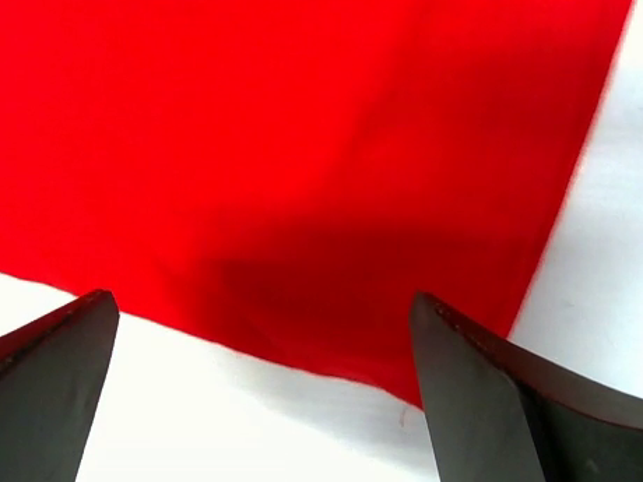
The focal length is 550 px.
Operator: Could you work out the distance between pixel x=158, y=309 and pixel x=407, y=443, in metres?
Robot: 0.103
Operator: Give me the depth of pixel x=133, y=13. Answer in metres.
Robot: 0.167
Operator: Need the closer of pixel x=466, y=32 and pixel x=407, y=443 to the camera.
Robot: pixel x=466, y=32
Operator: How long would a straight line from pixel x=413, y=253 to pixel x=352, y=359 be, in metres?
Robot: 0.045
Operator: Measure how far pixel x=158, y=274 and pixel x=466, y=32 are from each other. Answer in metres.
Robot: 0.129
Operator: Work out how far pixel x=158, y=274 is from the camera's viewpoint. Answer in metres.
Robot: 0.197
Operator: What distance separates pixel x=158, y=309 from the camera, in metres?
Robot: 0.202
